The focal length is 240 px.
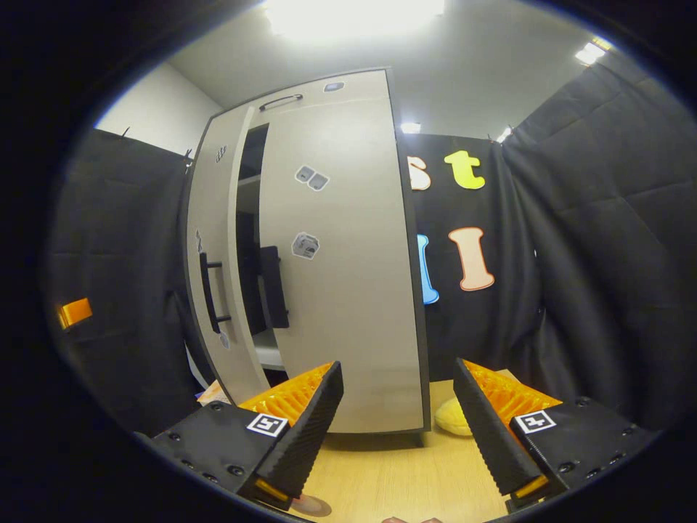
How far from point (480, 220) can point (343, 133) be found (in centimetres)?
87.8

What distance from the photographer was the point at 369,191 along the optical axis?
1.126 ft

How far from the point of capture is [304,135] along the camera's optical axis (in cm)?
35.1

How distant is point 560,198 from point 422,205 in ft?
2.027

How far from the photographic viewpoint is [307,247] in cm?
34.6

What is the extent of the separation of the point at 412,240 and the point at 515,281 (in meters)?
0.859

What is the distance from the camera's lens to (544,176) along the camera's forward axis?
2.218 feet

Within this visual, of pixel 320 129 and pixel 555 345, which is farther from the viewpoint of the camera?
pixel 555 345

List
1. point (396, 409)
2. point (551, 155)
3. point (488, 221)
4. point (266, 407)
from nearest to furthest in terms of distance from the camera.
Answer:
point (266, 407)
point (396, 409)
point (551, 155)
point (488, 221)

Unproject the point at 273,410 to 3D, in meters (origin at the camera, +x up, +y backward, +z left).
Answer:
(-0.077, -0.084, 0.040)

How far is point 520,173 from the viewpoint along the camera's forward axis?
86.9 centimetres

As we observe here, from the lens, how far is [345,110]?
0.352 meters

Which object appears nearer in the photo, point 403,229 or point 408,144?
point 403,229

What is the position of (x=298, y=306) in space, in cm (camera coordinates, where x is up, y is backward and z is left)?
(-7.7, -34.4, 7.9)

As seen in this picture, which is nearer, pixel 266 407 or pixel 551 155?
pixel 266 407

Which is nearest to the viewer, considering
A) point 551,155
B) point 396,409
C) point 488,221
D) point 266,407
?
point 266,407

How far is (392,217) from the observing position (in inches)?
13.43

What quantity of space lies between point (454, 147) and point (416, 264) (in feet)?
3.677

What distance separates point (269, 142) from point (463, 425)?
0.812 meters

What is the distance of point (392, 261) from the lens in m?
0.342

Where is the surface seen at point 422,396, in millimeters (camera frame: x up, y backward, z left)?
(-279, -339, -120)

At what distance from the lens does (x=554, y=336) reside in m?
0.666

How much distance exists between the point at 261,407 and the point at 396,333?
0.944 feet
